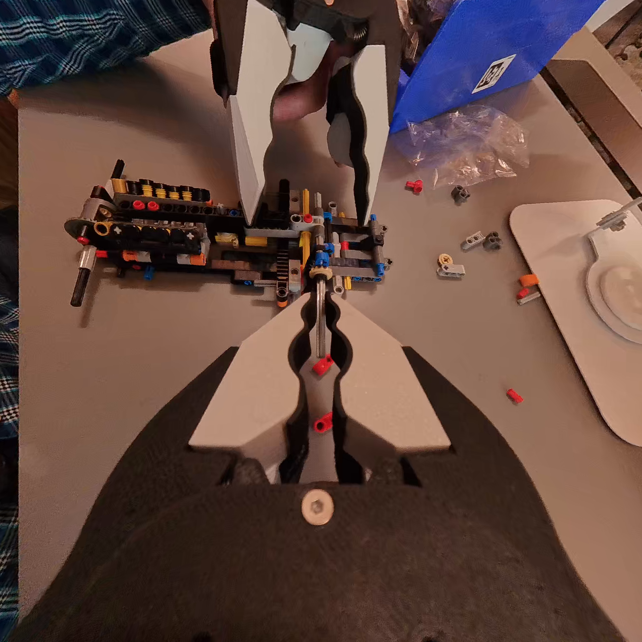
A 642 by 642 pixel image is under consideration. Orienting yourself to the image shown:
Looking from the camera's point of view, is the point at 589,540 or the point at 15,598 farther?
the point at 589,540

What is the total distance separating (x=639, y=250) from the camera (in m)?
0.276

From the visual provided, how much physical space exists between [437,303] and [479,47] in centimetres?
22.5

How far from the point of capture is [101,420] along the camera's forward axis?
0.154m

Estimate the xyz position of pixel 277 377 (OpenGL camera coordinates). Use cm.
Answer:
(-1.3, -1.7, -8.2)

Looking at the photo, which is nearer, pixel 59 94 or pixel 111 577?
pixel 111 577

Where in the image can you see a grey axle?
[321, 326]

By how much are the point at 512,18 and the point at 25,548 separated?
1.569ft

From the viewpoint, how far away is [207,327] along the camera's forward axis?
0.182 metres

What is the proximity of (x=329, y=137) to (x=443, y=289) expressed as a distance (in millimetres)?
154

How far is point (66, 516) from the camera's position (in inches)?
5.43

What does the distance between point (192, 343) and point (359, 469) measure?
0.135 m

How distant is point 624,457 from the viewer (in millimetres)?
203

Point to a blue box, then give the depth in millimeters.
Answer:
(486,51), 244 millimeters

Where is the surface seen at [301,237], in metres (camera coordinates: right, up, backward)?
(-0.014, 0.059, -0.190)

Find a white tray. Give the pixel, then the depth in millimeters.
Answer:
(562, 277), 248 millimeters

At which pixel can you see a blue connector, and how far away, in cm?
[321, 259], 14.6 cm

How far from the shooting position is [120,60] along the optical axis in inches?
8.94

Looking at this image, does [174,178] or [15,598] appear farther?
[174,178]

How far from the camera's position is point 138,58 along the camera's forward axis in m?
0.249

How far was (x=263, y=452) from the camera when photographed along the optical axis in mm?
66

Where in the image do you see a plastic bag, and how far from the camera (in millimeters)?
[465, 146], 274 millimeters
